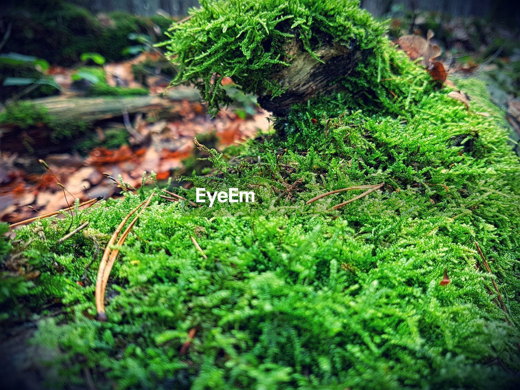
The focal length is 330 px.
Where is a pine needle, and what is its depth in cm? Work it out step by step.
Position in the image: (111, 259)
Edges: (98, 319), (152, 192)
Span in the image = sqrt((152 - 98)^2 + (319 - 192)^2) = 138 px
Physical span ≈ 4.7 cm
Distance = focal length * physical span / span in the image = 330 * 4.7 / 138 = 11.2 cm
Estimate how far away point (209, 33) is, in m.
0.162
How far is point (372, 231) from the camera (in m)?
0.125
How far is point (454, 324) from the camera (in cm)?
10.2
